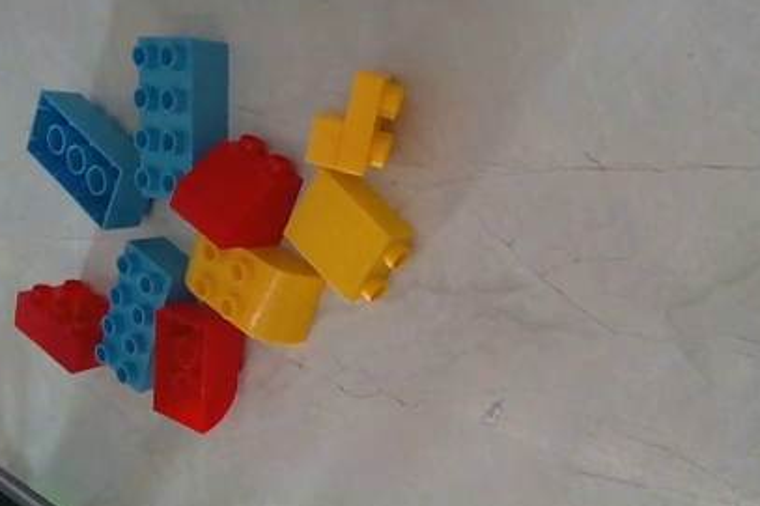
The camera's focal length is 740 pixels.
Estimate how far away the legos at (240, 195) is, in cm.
28.6
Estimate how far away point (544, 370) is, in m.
0.245
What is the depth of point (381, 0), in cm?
25.2
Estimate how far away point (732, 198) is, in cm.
20.4
